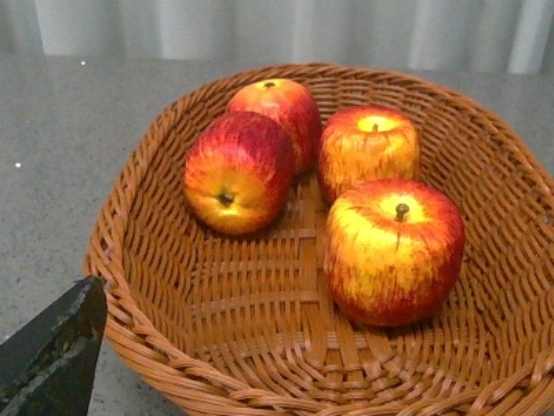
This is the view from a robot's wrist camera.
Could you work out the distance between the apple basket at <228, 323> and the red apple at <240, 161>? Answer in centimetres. 8.9 centimetres
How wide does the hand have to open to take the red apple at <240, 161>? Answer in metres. 0.063 metres
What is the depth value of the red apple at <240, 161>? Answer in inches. 12.3 inches
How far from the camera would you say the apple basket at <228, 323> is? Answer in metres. 0.279 metres
